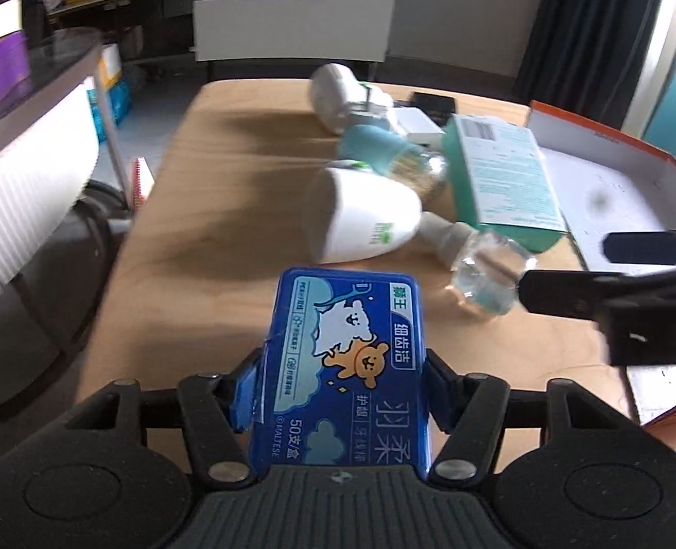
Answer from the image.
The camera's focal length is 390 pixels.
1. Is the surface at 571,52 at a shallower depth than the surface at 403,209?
No
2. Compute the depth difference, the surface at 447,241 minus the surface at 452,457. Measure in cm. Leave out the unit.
12.9
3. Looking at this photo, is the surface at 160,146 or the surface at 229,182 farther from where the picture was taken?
surface at 160,146
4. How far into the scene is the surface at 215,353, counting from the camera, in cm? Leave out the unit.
16.5
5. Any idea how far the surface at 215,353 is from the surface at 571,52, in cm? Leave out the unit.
142.5
